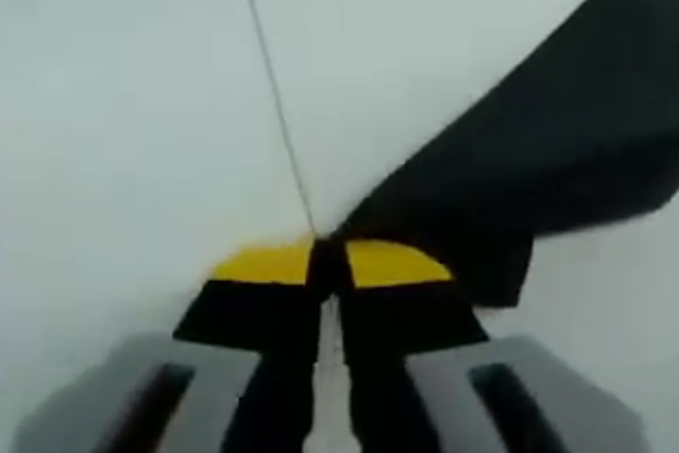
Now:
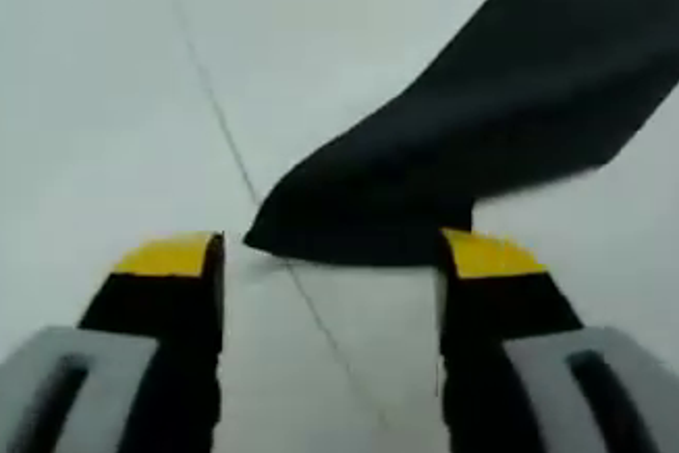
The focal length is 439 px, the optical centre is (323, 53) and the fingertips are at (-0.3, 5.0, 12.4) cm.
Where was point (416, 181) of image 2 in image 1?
[489, 202]
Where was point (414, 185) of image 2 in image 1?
[484, 209]
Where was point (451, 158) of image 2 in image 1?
[524, 182]
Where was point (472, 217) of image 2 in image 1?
[532, 251]
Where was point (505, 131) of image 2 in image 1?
[580, 160]
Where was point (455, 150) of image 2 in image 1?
[532, 174]
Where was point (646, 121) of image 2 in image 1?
out of view
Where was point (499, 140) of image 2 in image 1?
[572, 168]
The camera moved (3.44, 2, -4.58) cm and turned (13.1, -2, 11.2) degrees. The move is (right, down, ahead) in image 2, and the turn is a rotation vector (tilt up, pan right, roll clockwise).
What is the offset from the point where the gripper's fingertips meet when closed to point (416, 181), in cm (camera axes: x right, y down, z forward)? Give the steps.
In image 1: (489, 202)
Lens distortion: too large to triangulate
Estimated depth ≈ 16.1 cm
Right of the camera ≈ 3.6 cm
Down from the camera ≈ 4.9 cm
Offset = (right, down, depth) − fingertips = (3.6, 4.9, 16.1) − (-0.3, 5.0, 12.4) = (3.9, -0.1, 3.7) cm
Between the fingers? no
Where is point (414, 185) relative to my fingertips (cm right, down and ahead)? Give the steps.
In image 1: (484, 209)
Lens distortion: too large to triangulate
Estimated depth ≈ 16.0 cm
Right of the camera ≈ 3.5 cm
Down from the camera ≈ 5.1 cm
Offset = (right, down, depth) − fingertips = (3.5, 5.1, 16.0) − (-0.3, 5.0, 12.4) = (3.8, 0.1, 3.6) cm
Between the fingers? no
